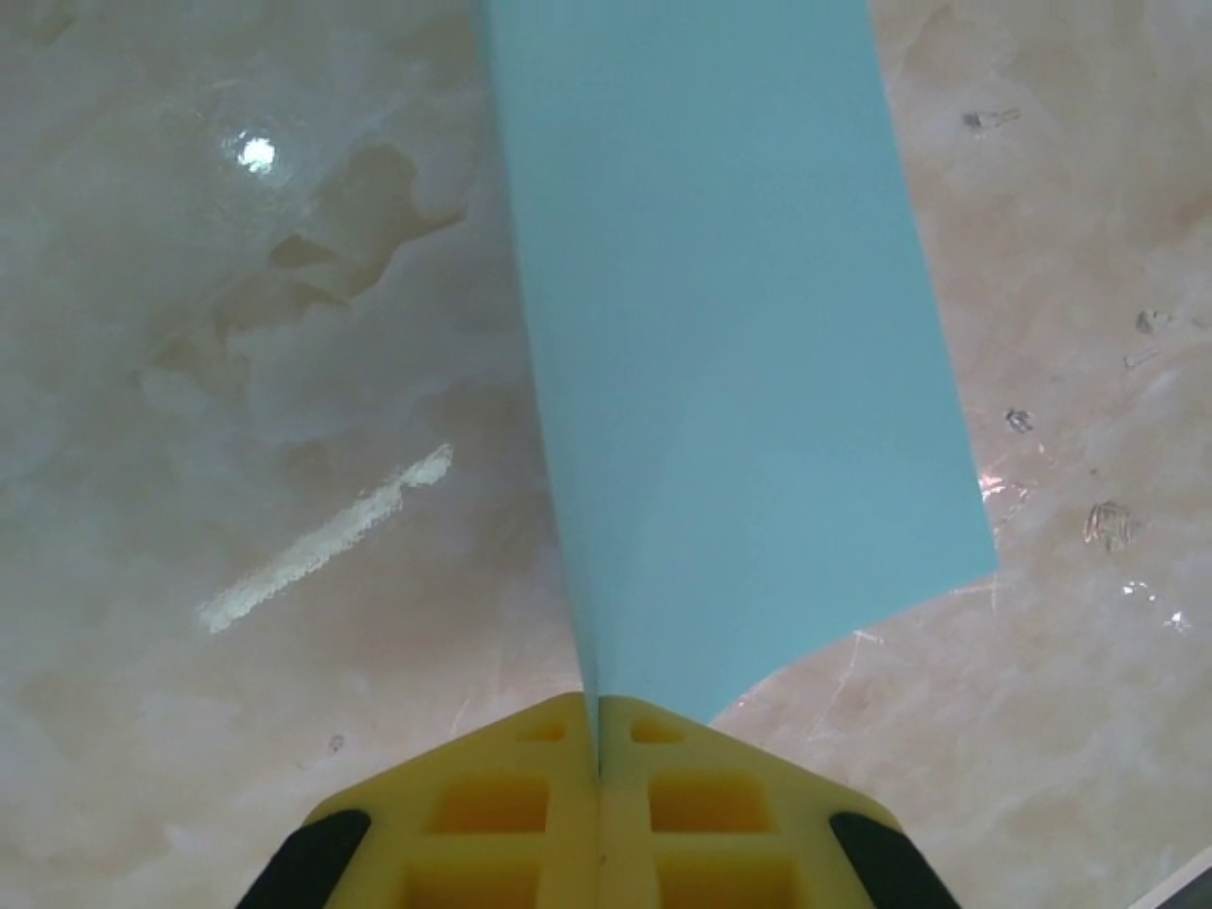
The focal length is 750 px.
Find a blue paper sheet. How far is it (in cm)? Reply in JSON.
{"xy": [764, 481], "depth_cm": 19.2}
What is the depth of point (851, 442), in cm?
19.4
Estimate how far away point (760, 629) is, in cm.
19.6
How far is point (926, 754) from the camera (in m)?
0.206
